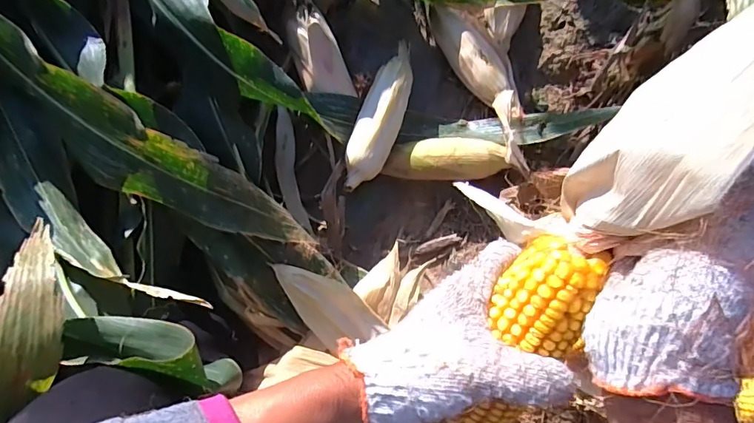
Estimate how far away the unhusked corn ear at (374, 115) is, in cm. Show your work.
Opposite edges: (407, 43), (352, 190)
Real span ≈ 24.5 cm
Apparent span = sqrt((407 - 352)^2 + (190 - 43)^2) = 157 px
Focal length ≈ 460 px
Distance = focal length * real span / apparent span = 460 * 24.5 / 157 = 71.8 cm
